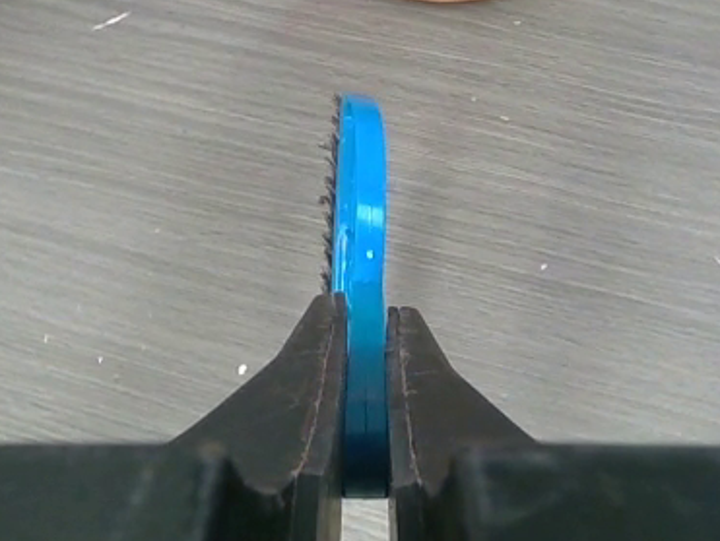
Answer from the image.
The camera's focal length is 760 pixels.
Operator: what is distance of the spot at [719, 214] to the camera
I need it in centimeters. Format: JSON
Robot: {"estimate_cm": 40.8}
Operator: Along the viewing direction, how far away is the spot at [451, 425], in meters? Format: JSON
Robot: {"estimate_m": 0.087}
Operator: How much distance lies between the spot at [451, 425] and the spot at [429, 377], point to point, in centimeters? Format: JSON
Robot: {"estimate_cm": 1.6}
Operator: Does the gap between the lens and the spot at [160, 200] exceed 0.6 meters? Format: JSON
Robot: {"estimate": false}
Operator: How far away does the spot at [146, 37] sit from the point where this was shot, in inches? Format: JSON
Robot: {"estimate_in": 18.5}
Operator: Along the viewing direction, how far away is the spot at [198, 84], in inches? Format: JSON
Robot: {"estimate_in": 18.0}
